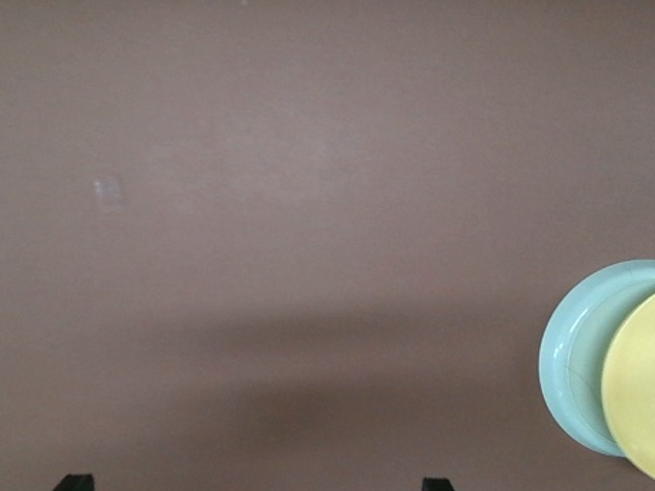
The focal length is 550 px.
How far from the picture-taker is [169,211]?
47.2 centimetres

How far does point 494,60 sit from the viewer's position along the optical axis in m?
0.485

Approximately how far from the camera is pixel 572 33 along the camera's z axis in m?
0.488

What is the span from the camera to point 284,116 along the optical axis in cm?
47.6

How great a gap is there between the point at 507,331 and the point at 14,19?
1.641 ft

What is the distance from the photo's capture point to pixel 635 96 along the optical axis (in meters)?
0.493

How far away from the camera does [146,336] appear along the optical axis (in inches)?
18.65

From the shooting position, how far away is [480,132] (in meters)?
0.486

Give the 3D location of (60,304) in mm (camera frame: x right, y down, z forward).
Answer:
(-234, 52, 468)

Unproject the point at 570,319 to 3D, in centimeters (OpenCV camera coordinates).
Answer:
(20.6, 6.3, 47.8)

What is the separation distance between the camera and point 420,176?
48.4 centimetres

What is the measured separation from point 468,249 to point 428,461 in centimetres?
19.4

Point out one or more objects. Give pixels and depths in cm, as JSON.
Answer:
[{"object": "table", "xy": [261, 146], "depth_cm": 47.5}]

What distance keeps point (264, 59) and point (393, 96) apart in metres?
0.113

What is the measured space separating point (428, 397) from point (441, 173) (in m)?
0.197
